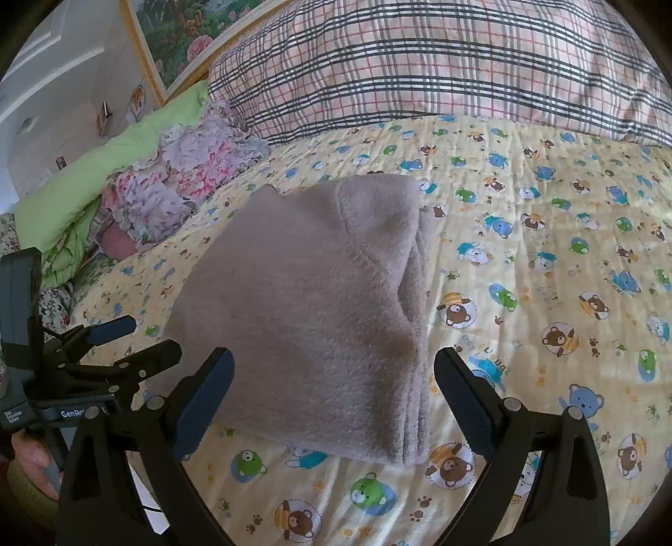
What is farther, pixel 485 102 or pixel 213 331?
pixel 485 102

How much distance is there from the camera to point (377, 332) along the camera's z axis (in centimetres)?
13.2

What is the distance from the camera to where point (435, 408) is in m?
0.138

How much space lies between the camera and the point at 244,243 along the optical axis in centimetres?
22.5

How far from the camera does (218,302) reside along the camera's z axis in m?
0.183

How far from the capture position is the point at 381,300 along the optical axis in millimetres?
139

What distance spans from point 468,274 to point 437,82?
381 mm

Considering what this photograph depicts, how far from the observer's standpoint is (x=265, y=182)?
1.541 feet

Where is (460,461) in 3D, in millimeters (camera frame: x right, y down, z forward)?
(73, 105, 107)

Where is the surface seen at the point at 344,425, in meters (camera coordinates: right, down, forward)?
(0.006, 0.077, 0.119)

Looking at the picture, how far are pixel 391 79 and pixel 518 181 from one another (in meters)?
0.302

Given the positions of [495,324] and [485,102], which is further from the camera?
[485,102]

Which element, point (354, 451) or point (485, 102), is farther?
point (485, 102)

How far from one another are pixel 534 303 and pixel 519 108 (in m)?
0.383

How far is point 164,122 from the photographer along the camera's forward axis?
1.609 ft

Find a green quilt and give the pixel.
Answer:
[105, 167]

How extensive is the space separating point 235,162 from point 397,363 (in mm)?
635

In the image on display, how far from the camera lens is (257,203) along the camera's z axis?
0.296m
